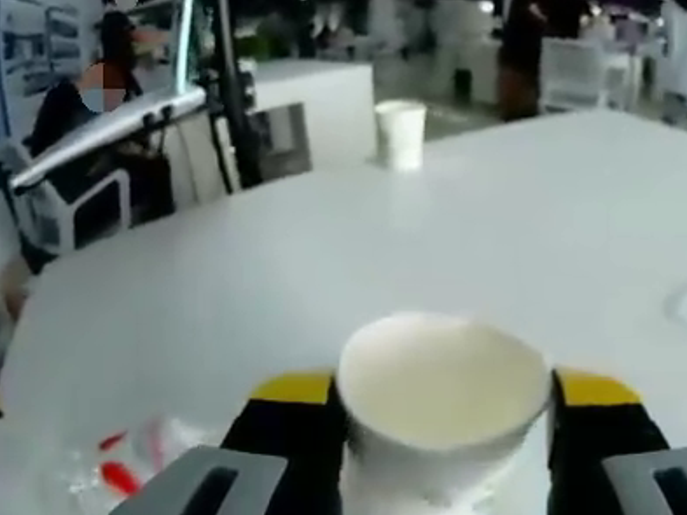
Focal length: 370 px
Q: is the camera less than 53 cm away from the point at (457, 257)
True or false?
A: True.
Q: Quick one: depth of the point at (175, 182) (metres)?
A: Roughly 1.478 m.
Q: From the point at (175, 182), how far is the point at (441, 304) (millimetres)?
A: Roughly 1502 mm.
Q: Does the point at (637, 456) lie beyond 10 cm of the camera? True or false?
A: False.
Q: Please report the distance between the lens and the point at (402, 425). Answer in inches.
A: Roughly 3.2 in.
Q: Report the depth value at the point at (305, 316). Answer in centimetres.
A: Roughly 27.6 cm.
